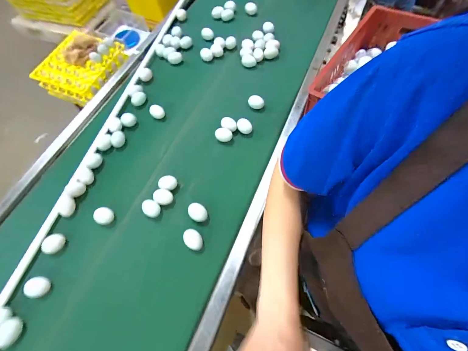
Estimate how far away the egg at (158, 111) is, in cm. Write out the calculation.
Endpoints: (149, 112), (165, 112)
True size ~ 5.7 cm
Size in pixels = 165 - 149 = 16 px
Focal length ~ 230 px
Depth = focal length * true size / size in pixels = 230 * 5.7 / 16 = 81.9 cm
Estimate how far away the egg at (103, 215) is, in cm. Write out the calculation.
Endpoints: (92, 216), (114, 216)
True size ~ 6.5 cm
Size in pixels = 114 - 92 = 22 px
Depth = focal length * true size / size in pixels = 230 * 6.5 / 22 = 68.0 cm
